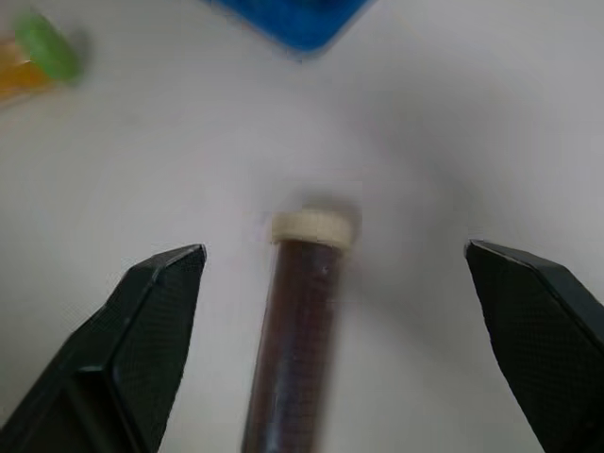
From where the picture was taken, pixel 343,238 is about 16.1 cm away.
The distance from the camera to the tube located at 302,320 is 15.2 cm.
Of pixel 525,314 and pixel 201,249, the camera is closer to pixel 525,314.
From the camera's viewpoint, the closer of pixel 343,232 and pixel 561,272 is pixel 561,272.
